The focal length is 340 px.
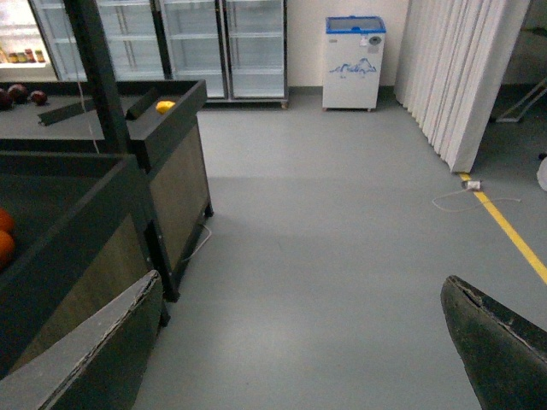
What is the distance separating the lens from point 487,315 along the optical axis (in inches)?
3.15

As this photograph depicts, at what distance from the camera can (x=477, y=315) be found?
0.083 m

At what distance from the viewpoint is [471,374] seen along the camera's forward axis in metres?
0.087

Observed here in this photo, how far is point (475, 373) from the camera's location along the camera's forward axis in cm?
8.5

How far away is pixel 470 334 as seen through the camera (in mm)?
86

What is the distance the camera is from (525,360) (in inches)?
2.77

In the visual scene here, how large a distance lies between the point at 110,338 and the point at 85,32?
93.4 cm

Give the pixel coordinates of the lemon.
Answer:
(165, 108)

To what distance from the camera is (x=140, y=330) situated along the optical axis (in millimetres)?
85

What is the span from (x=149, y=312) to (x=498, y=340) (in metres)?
0.085

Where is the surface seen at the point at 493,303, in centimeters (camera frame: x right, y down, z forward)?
(5.5, 2.3, 8.4)

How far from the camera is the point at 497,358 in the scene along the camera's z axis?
3.07 inches

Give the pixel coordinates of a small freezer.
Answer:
(354,61)

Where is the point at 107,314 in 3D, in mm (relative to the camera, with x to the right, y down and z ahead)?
(-38, 24, 78)
